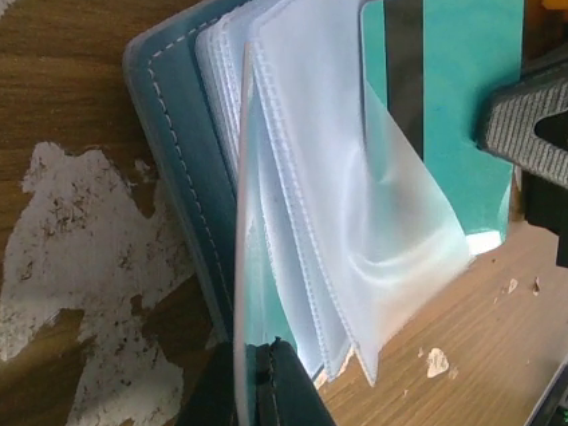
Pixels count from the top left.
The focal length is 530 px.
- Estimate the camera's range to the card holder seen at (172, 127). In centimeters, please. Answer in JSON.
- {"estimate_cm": 8.6}
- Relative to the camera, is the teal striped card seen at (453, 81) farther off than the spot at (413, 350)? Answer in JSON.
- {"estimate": false}
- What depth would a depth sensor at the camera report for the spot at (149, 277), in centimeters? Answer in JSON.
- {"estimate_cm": 9.8}
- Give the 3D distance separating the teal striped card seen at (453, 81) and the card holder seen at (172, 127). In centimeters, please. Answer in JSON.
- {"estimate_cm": 9.1}
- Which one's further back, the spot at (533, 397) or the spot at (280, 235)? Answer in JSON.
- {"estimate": "spot at (533, 397)"}
